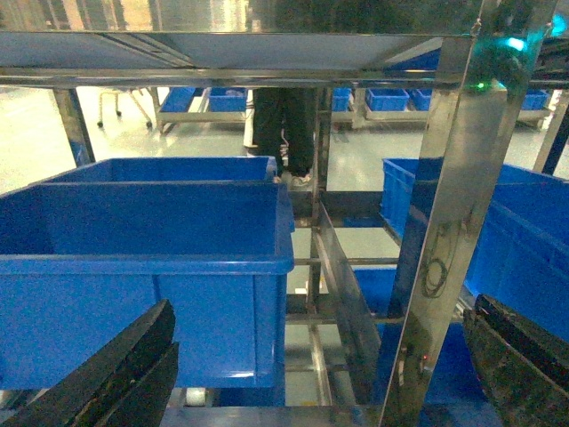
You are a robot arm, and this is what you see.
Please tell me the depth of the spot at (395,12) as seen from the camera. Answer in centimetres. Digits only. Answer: 17.1
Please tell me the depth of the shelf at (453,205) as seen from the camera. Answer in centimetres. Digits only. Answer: 22.9
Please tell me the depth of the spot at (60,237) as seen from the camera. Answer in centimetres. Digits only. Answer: 67.0
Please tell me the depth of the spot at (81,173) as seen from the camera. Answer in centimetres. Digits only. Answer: 82.8
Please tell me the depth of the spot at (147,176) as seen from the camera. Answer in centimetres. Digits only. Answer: 94.7
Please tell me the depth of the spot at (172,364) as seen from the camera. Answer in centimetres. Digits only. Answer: 9.7
